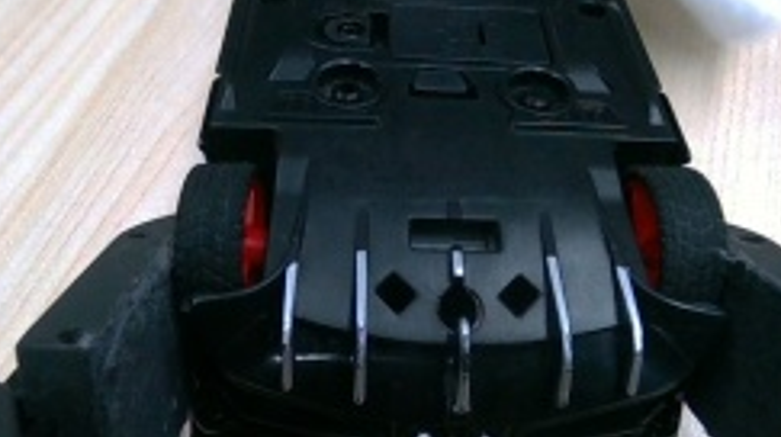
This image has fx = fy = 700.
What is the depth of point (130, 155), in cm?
14.7
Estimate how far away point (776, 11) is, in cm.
13.9
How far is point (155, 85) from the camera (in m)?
0.16
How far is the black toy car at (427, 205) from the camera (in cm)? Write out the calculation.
Physical span ~ 6.3 cm
Edges: (203, 149), (717, 279)
Span in the image = sqrt((717 - 203)**2 + (279 - 149)**2) = 530 px
Depth = focal length * physical span / span in the image = 700 * 6.3 / 530 = 8.3 cm
